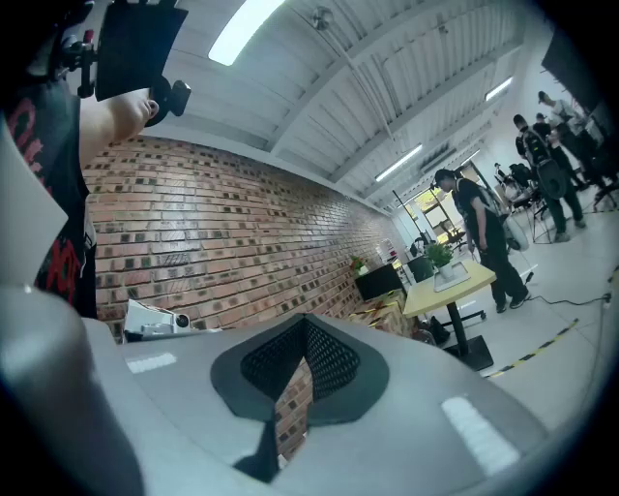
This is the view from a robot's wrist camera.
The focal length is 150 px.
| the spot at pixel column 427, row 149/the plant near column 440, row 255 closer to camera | The plant near column 440, row 255. |
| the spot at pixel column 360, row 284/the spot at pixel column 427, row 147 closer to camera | The spot at pixel column 360, row 284. |
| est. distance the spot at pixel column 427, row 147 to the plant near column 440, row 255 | 378 centimeters. |
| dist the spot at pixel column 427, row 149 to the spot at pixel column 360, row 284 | 400 centimeters. |
